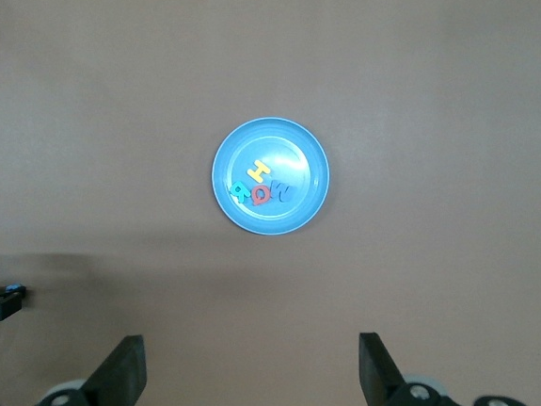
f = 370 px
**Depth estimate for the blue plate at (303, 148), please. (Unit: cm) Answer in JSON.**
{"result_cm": 62.5}

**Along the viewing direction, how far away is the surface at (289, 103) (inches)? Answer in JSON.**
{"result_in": 24.8}

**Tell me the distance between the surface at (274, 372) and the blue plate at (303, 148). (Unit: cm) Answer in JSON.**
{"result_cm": 40.5}

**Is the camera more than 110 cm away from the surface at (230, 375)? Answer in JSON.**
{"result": false}

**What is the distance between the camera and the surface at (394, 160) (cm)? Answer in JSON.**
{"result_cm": 63.3}

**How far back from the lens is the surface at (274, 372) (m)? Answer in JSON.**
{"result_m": 0.656}

